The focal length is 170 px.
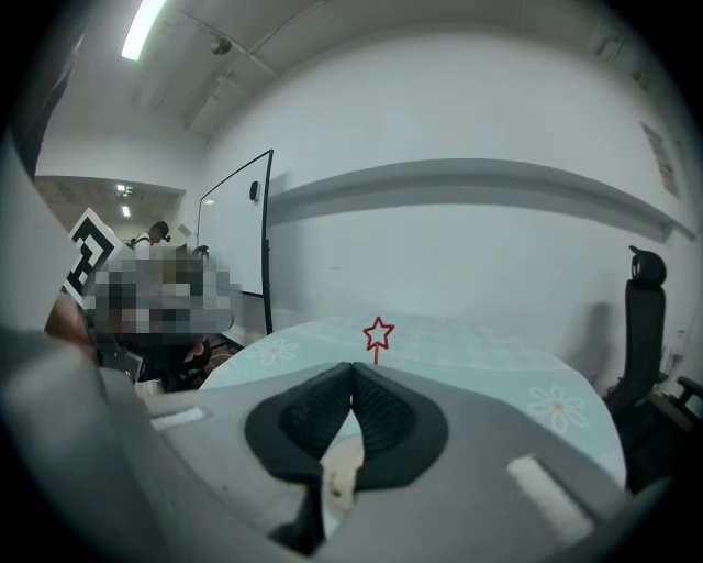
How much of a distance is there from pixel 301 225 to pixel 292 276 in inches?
14.50

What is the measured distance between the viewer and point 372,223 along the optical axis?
89.2cm

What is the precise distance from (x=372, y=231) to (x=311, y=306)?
2.105ft

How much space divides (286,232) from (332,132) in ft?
2.440

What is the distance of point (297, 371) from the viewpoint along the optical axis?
15.07 inches

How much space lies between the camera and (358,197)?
91.1cm

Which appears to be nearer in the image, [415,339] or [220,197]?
[415,339]

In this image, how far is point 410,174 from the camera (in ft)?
2.418

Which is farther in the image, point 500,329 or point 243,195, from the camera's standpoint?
point 243,195

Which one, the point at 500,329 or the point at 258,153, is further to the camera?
the point at 258,153

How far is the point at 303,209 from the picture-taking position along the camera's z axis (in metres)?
1.084

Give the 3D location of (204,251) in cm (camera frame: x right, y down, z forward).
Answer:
(-104.9, -21.2, 93.9)

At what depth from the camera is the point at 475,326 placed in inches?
24.72

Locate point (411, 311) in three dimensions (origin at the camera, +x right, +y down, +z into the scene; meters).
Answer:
(0.309, 0.162, 0.846)

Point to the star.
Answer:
[377,331]

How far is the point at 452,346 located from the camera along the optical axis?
476 millimetres

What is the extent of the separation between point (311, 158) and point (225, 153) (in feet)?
4.958

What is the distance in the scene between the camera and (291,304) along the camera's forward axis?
1.204 metres
